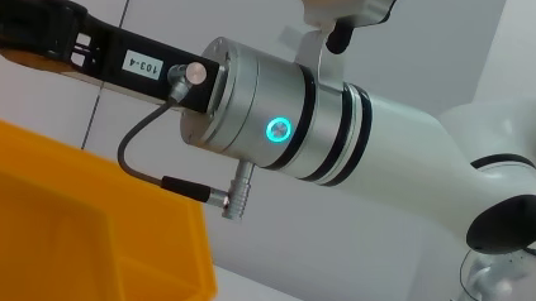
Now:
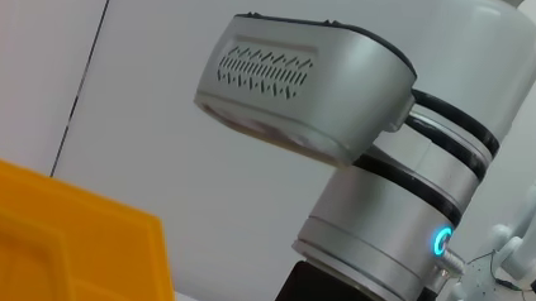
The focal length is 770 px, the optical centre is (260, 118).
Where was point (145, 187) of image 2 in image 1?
[176, 160]
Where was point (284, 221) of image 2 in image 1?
[317, 194]
